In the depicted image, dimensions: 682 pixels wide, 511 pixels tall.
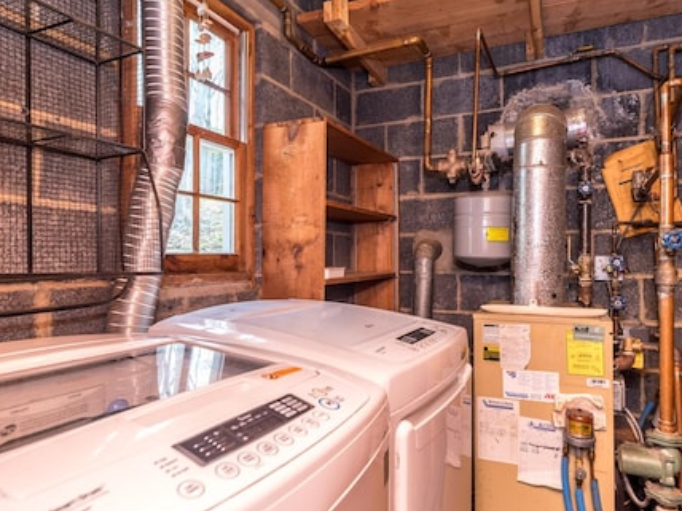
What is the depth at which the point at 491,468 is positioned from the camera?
5.20ft

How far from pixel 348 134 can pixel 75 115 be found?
3.10ft

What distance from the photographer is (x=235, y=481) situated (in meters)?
0.44

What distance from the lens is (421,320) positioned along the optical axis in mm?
1249

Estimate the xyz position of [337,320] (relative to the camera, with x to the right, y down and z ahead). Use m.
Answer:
(-0.01, 0.17, 1.13)

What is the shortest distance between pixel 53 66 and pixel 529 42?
6.09 ft

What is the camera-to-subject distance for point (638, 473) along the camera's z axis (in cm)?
142

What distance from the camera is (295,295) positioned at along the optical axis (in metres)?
1.62

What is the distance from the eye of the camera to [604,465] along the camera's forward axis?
1.41m

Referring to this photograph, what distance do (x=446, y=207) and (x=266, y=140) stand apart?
101 cm

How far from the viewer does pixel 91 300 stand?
3.80ft

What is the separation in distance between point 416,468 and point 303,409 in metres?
0.40

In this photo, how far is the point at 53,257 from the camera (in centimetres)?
107

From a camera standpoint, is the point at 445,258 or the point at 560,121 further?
the point at 445,258

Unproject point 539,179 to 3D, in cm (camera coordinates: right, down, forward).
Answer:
(77, -30, 161)

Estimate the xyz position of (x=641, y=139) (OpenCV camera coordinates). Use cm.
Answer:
(134, -52, 183)

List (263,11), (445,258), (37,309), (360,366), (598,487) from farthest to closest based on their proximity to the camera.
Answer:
(445,258)
(263,11)
(598,487)
(37,309)
(360,366)

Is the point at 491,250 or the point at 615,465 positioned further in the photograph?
the point at 491,250

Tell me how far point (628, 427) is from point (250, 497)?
70.5 inches

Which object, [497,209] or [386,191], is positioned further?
[386,191]

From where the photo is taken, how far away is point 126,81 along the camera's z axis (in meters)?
1.23

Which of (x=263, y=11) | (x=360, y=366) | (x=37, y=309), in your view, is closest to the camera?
(x=360, y=366)

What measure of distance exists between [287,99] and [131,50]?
77 cm
